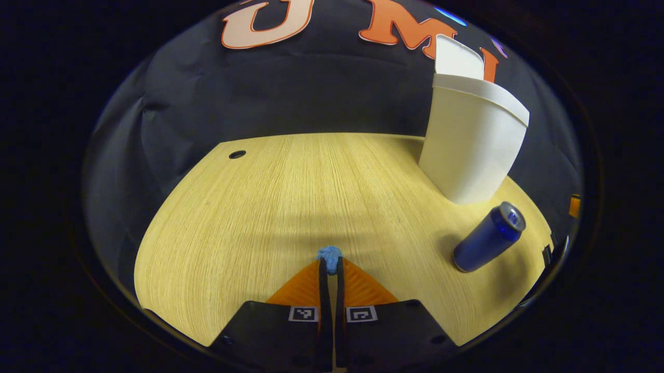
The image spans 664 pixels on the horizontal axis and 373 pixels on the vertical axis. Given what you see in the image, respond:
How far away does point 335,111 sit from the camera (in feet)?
1.470

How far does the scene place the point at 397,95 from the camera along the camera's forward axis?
0.401 metres

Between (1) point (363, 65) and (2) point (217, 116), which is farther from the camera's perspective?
(2) point (217, 116)

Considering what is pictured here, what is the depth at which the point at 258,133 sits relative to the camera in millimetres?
477

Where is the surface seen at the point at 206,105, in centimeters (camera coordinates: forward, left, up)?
(34.2, 38.6, 28.9)

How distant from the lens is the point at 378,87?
0.379 m

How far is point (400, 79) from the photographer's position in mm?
352

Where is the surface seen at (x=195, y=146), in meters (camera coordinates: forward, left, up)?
(0.420, 0.475, 0.164)

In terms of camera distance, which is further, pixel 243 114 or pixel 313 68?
pixel 243 114

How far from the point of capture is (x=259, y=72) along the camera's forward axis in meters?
0.305

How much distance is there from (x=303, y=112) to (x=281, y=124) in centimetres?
8.0

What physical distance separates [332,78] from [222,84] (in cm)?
31.2

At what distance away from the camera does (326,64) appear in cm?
31.3

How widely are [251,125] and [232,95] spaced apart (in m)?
0.137

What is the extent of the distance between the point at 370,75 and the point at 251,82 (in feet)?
1.059

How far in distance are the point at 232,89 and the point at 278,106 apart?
15.9 centimetres

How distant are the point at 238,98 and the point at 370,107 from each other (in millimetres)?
394

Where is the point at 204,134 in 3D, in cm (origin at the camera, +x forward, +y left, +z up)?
(41.8, 43.4, 20.7)

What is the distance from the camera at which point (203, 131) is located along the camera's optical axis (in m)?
0.406

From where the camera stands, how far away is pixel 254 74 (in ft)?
1.008
